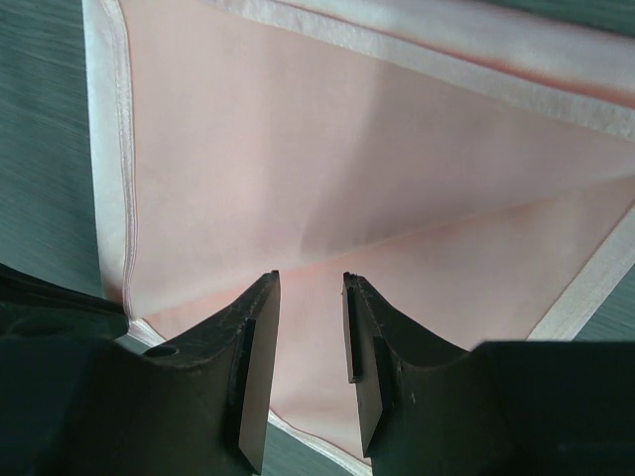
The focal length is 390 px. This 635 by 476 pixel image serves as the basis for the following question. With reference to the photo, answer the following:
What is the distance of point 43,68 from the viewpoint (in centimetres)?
22.1

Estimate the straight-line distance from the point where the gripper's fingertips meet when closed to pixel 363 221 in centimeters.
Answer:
3.9

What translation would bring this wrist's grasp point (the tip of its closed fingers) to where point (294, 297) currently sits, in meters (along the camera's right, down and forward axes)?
(-0.010, 0.014, 0.054)

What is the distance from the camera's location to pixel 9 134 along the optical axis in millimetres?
260

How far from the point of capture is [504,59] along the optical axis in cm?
12.5

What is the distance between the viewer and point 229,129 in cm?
18.1

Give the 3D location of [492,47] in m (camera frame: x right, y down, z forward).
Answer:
(0.057, -0.062, 0.125)

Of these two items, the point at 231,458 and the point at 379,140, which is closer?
the point at 231,458

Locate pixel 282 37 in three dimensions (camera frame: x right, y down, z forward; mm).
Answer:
(-15, -80, 154)

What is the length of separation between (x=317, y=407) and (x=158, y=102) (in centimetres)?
18.8

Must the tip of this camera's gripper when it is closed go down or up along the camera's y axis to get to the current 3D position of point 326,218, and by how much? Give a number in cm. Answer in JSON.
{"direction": "up", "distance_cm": 2.7}

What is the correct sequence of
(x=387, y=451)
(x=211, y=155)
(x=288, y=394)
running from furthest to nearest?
1. (x=288, y=394)
2. (x=211, y=155)
3. (x=387, y=451)

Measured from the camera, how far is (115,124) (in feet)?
0.696

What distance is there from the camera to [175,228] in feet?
0.727

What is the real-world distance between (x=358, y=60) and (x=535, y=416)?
0.140 meters

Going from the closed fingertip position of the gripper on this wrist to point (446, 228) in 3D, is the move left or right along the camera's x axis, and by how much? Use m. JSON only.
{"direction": "right", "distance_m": 0.054}

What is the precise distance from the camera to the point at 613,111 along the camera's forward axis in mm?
118

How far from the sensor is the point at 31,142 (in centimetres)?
25.3

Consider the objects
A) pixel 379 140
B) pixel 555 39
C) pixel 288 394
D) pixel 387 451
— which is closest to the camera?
pixel 387 451

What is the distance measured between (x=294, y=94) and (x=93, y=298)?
19.2cm

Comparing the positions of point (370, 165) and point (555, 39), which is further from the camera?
point (370, 165)

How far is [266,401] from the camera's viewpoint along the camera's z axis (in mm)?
118

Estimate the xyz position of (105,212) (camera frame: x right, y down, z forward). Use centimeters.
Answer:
(-13.5, -1.6, 24.4)

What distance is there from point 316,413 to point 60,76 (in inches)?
9.57

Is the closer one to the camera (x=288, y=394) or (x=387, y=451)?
(x=387, y=451)

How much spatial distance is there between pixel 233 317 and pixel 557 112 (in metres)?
0.119

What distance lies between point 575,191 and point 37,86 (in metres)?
0.284
